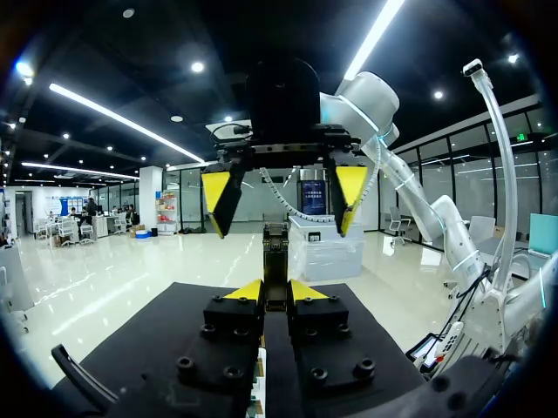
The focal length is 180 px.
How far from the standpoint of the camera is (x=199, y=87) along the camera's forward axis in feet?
6.68

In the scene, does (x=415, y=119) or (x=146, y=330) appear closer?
(x=146, y=330)

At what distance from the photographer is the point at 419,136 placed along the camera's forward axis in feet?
11.03

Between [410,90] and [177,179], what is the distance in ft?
22.43

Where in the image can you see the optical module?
[276,248]

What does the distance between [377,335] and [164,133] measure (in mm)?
4581

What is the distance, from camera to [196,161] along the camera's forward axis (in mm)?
5631

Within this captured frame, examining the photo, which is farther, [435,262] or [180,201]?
[180,201]

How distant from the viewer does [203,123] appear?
125.03 inches

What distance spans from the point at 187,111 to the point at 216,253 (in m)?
2.89

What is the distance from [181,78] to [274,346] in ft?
9.41

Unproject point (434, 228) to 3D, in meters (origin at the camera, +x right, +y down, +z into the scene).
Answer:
(0.555, 0.060, 0.489)

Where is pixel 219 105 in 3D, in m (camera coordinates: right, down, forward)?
(-1.059, -1.828, 2.646)

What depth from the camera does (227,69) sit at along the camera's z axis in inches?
69.88

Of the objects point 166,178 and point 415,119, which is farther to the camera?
point 166,178

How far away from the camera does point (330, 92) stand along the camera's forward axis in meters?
2.37

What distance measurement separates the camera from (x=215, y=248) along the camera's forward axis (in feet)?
13.21

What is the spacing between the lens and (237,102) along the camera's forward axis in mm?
2620
